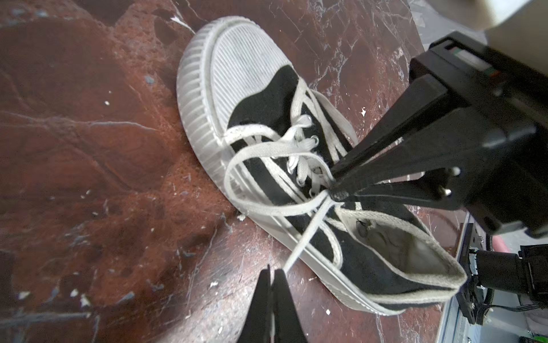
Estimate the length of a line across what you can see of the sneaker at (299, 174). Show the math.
Physical size ≈ 21.1 cm
Opposite edges: (191, 39), (405, 307)
Apparent size = √((405 − 191)² + (307 − 39)²) = 343 px
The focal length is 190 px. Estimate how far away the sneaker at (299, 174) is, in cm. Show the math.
Depth = focal length × physical size / apparent size = 190 × 21.1 / 343 = 11.7 cm
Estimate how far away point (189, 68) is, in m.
0.105
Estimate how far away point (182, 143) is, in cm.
12.5
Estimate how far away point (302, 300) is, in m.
0.156
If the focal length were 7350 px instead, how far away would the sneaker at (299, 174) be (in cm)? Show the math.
Depth = focal length × physical size / apparent size = 7350 × 21.1 / 343 = 452.1 cm
